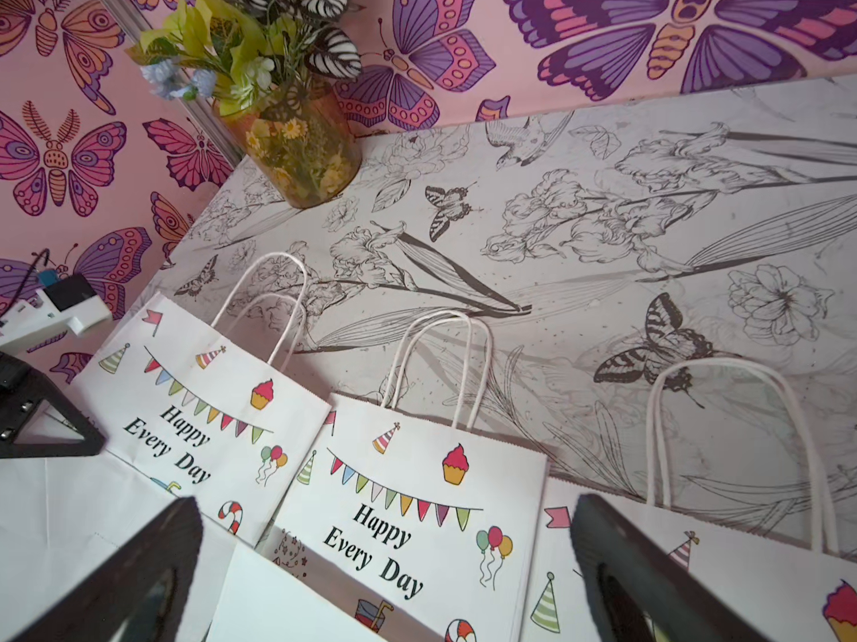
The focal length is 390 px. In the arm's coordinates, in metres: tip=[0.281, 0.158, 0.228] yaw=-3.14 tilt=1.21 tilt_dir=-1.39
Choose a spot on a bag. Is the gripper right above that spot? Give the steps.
Bag: at (411, 505)
Where the gripper would land: (526, 604)
Offset right in the picture ≈ -0.073 m
Offset up in the picture ≈ 0.059 m
Picture right, in the arm's axes = (cos(yaw), sin(yaw)) = (cos(-3.14), sin(-3.14)) = (-1.000, -0.002)
Picture up, in the arm's axes = (-sin(yaw), cos(yaw)) = (0.002, -1.000)
Move = offset right · picture right + offset up · picture up = -0.073 · (-1.000, -0.002) + 0.059 · (0.002, -1.000) = (0.073, -0.059) m
New position = tip + move = (0.281, 0.158) + (0.073, -0.059) = (0.354, 0.099) m
Distance to move = √(0.073² + (-0.059)²) = 0.094 m
Lined up (within 0.02 m)? 0.094 ≥ 0.02, so no
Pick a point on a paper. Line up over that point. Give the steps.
Paper: at (815, 601)
Where the gripper would land: (526, 604)
Offset right in the picture ≈ 0.142 m
Offset up in the picture ≈ -0.001 m
Picture right, in the arm's axes = (cos(yaw), sin(yaw)) = (cos(-3.14), sin(-3.14)) = (-1.000, -0.002)
Picture up, in the arm's axes = (-sin(yaw), cos(yaw)) = (0.002, -1.000)
Move = offset right · picture right + offset up · picture up = 0.142 · (-1.000, -0.002) + (-0.001) · (0.002, -1.000) = (-0.142, 0.001) m
New position = tip + move = (0.281, 0.158) + (-0.142, 0.001) = (0.139, 0.159) m
Distance to move = √((-0.142)² + 0.001²) = 0.142 m
Lined up to begin with (within 0.02 m)? 0.142 ≥ 0.02, so no
